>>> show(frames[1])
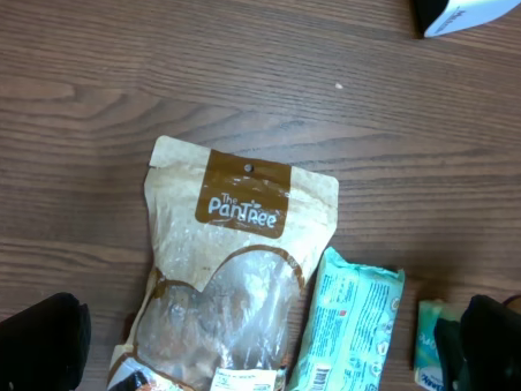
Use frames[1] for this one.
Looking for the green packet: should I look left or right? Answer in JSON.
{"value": "right"}
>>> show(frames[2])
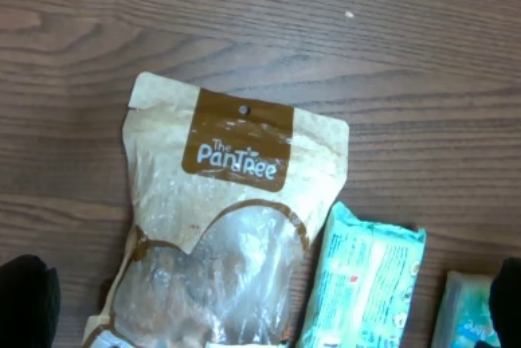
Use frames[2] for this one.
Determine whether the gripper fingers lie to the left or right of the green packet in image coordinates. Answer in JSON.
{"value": "left"}
